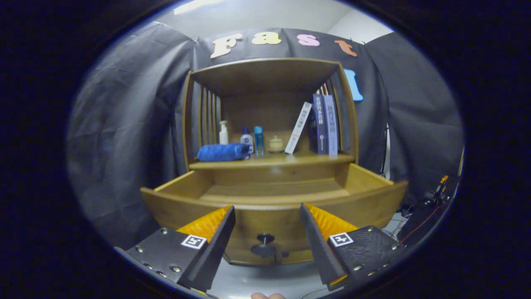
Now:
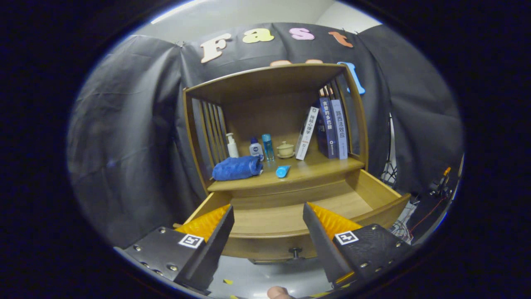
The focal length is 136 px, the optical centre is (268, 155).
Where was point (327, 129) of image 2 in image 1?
[318, 124]
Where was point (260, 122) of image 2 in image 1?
[255, 117]
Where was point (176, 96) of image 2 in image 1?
[181, 85]
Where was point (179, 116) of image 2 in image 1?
[180, 102]
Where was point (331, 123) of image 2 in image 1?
[322, 118]
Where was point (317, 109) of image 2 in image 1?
[311, 105]
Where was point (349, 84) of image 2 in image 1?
[343, 84]
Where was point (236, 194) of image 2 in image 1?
[218, 181]
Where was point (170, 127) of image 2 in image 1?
[169, 113]
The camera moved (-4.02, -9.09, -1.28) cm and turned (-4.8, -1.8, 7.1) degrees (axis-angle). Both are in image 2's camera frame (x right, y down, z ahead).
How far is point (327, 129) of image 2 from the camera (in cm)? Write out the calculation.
In image 1: (318, 124)
Lens distortion: too large to triangulate
Depth ~ 48.1 cm
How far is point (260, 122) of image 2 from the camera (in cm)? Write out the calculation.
In image 1: (255, 117)
Lens distortion: too large to triangulate
Depth ~ 71.5 cm
